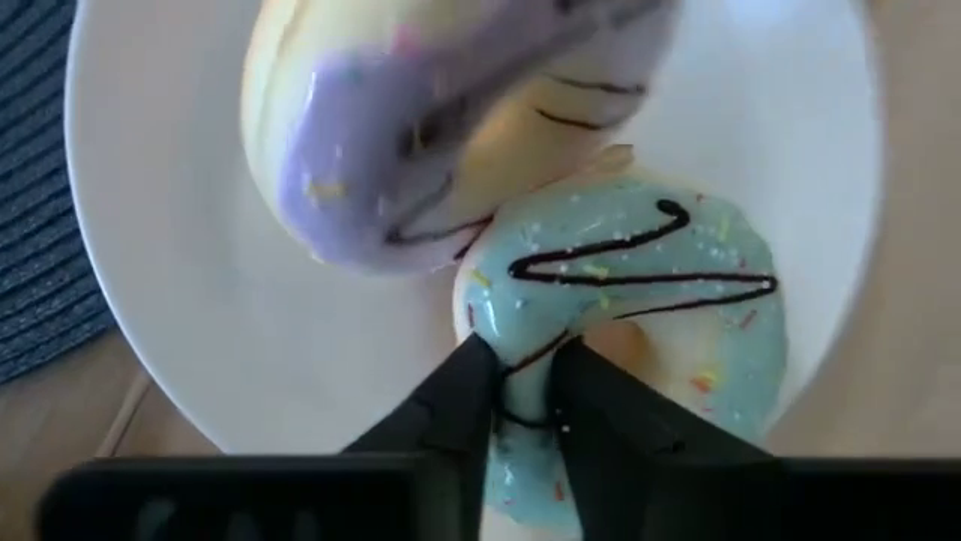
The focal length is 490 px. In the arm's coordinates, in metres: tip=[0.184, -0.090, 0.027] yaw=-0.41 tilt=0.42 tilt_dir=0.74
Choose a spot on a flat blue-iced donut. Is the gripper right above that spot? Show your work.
Flat blue-iced donut: pixel (661, 314)
Spot straight below the gripper: (529, 361)
Gap right in the picture ~ 0.025 m
Gap up in the picture ~ 0.011 m
Picture right, in the arm's axes = (cos(yaw), sin(yaw)) = (cos(-0.41), sin(-0.41)) = (0.917, -0.399)
Picture up, in the arm's axes = (-sin(yaw), cos(yaw)) = (0.399, 0.917)
Move = gap right * picture right + gap up * picture up = 0.025 * (0.917, -0.399) + 0.011 * (0.399, 0.917) = (0.027, 0.000) m
Target = tip + move = (0.184, -0.090) + (0.027, 0.000) = (0.211, -0.090) m
Distance to move = sqrt(0.027**2 + 0.000**2) = 0.027 m
Lined up (within 0.02 m)? 0.027 >= 0.02, so no
